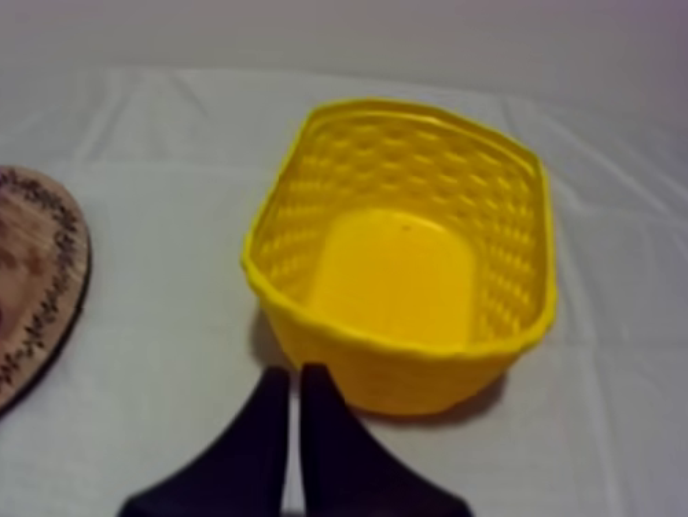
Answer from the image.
Input: Need to know the nearer one: the point at column 415, row 426 or the point at column 441, row 157.
A: the point at column 415, row 426
B: the point at column 441, row 157
Output: A
Input: What's the z-distance of the point at column 198, row 259 from the camera?
A: 0.804 m
B: 0.418 m
Output: B
Input: When you look at this picture and think about how far things are from the camera, which would you say is nearer, the point at column 403, row 429 or the point at column 665, row 213?
A: the point at column 665, row 213
B: the point at column 403, row 429
Output: B
Input: distance the point at column 441, row 157 and the point at column 415, row 426
A: 0.214 m
B: 0.123 m
Output: A
Input: What margin of depth does the point at column 648, row 58 have over the point at column 558, row 267?
A: 0.150 m
B: 0.312 m
Output: A
